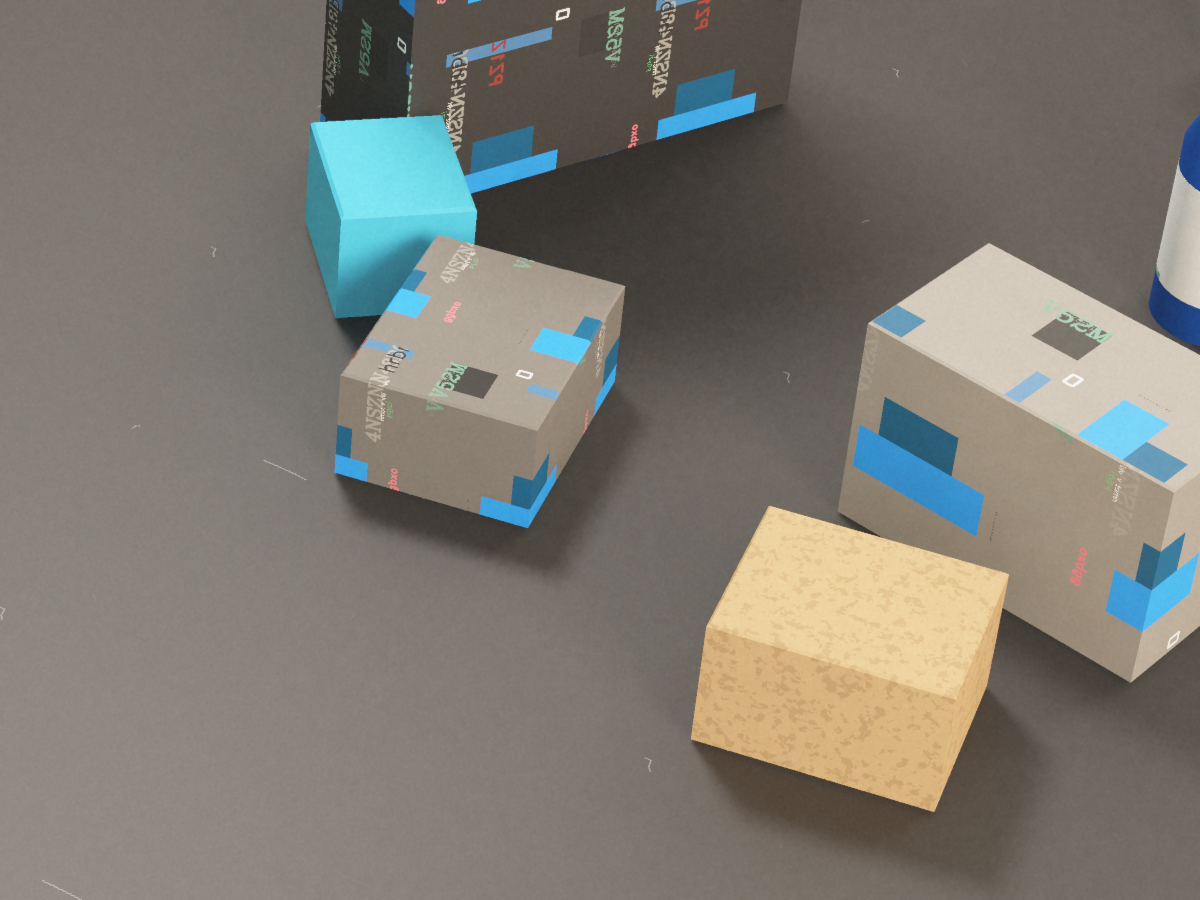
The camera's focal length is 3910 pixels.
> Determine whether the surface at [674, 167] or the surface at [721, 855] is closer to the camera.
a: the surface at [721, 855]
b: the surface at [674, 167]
a
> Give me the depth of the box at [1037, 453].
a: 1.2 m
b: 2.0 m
a
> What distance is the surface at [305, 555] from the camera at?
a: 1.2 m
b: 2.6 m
a
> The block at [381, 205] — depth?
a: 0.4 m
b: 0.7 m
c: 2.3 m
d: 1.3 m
d
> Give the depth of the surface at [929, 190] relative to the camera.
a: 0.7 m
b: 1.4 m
b
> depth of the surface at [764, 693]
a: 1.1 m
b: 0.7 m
a
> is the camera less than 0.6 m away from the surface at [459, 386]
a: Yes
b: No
b
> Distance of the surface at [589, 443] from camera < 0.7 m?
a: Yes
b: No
b
